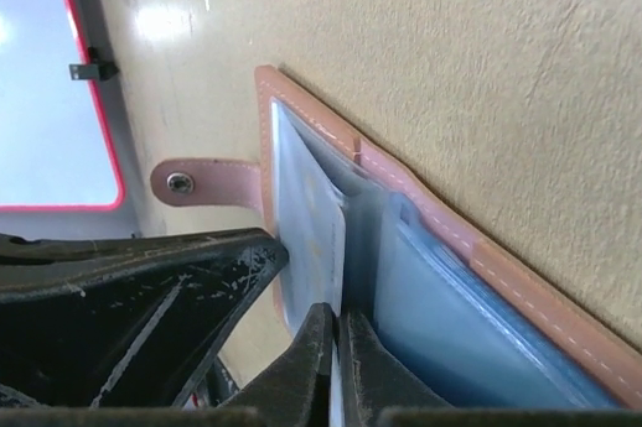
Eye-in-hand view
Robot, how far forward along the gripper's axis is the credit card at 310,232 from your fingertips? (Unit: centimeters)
2.0 cm

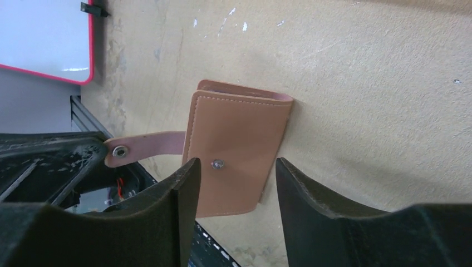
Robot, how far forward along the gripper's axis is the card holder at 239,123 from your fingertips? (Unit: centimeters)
3.4 cm

